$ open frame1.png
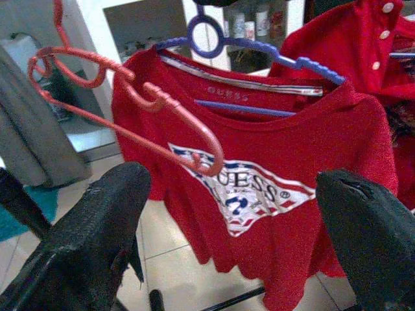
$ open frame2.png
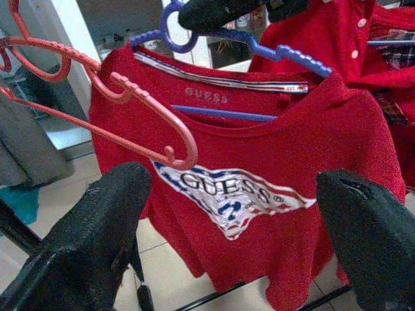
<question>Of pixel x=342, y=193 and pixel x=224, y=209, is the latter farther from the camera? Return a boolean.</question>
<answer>true</answer>
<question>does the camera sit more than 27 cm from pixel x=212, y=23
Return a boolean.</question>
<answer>false</answer>
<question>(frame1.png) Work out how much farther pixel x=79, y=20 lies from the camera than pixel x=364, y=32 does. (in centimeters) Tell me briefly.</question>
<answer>Approximately 42.1 cm.</answer>
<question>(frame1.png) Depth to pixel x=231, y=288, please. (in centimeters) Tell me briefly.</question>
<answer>87.1 cm or so.</answer>
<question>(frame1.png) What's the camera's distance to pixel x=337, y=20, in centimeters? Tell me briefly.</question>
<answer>Depth: 37.0 cm.</answer>
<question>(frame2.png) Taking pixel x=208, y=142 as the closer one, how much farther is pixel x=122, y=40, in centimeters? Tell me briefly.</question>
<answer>by 63.1 cm</answer>
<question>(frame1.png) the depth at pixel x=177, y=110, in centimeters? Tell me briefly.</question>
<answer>About 21.7 cm.</answer>
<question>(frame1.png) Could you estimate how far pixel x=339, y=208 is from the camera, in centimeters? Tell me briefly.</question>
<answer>Somewhere near 8.6 cm.</answer>
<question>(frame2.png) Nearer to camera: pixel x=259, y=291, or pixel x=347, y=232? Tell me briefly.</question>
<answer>Should be pixel x=347, y=232.</answer>
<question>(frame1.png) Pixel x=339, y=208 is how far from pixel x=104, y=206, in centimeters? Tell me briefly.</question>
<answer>Roughly 7.2 cm.</answer>
